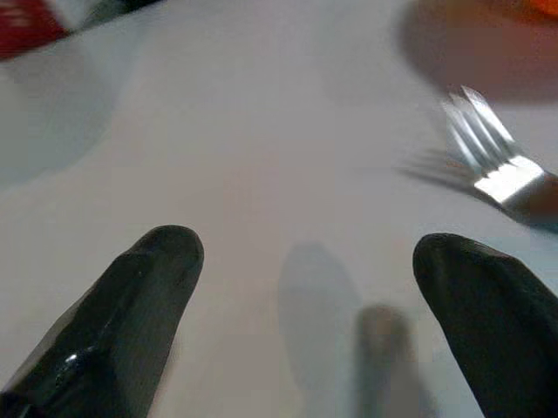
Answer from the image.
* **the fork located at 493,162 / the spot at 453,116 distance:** 36 mm
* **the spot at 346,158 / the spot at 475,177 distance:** 60 mm
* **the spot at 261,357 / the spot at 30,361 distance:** 83 mm
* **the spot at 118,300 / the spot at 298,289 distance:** 88 mm
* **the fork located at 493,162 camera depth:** 154 mm
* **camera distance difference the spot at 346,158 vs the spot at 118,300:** 120 mm
